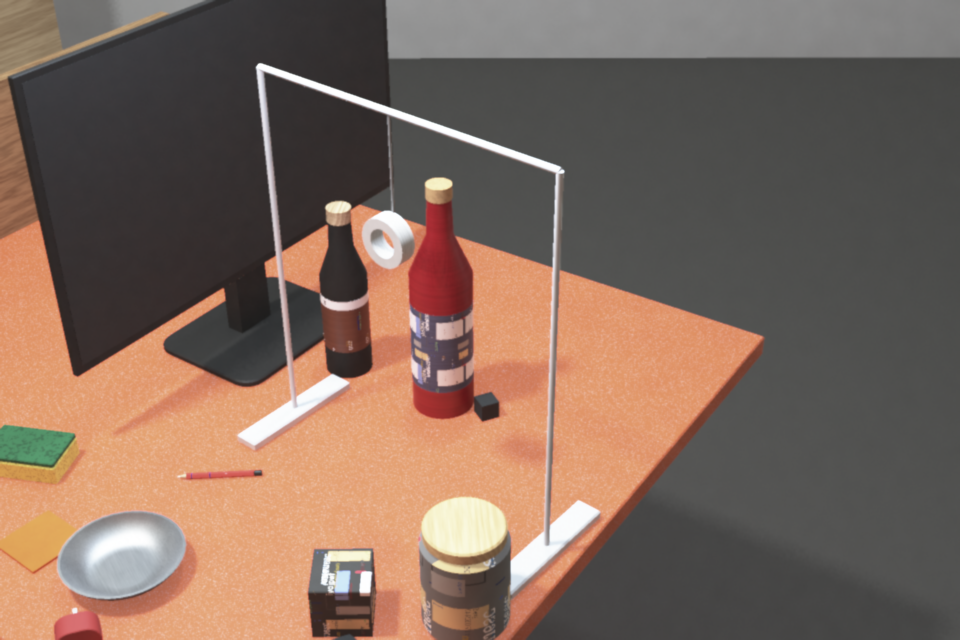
The jar at column 465, row 570 and the sponge at column 36, row 453: which is further from the camera?
1) the jar 2) the sponge
2
Which is farther from the spot the photo was taken from, the surface at column 953, row 20 or the monitor at column 194, row 173?
1) the monitor at column 194, row 173 2) the surface at column 953, row 20
2
Length of the straight line joining the monitor at column 194, row 173 and the surface at column 794, row 6?
1) 1.94 m 2) 10.78 m 3) 3.43 m 4) 6.09 m
3
Give the range difference of the surface at column 379, row 185 relative to the bottle at column 344, row 299.
1) 0.13 m 2) 0.27 m
2
Do you think the surface at column 282, row 348 or the surface at column 896, row 605 is closer to the camera?
1) the surface at column 282, row 348 2) the surface at column 896, row 605
1
Is it the surface at column 14, row 32 or the surface at column 794, row 6 that's farther from the camera?
1) the surface at column 14, row 32 2) the surface at column 794, row 6
2
Please tell me the depth of the surface at column 711, row 522 as seen from the camera.
1) 2.49 m 2) 4.08 m 3) 10.93 m 4) 6.68 m
1
Length of the straight line joining the bottle at column 344, row 299 and the jar at column 465, row 570?
1) 0.31 m 2) 0.74 m 3) 0.48 m
3
